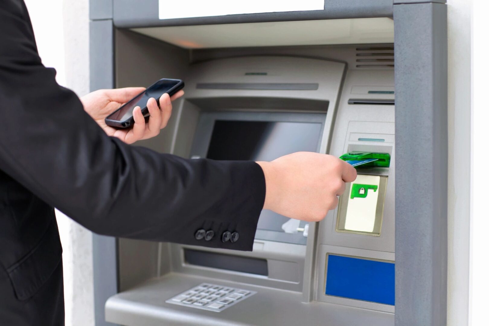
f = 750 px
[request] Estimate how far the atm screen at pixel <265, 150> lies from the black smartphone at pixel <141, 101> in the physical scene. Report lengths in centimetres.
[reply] 26.3 centimetres.
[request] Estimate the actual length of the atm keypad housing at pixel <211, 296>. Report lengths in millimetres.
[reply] 150 millimetres.
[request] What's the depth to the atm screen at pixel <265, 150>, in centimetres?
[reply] 133.3 centimetres.
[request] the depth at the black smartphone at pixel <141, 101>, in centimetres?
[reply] 117.6 centimetres.
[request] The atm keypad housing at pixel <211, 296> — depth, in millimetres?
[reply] 1249 millimetres.
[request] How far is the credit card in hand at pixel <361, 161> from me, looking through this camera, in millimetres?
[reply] 1161 millimetres.
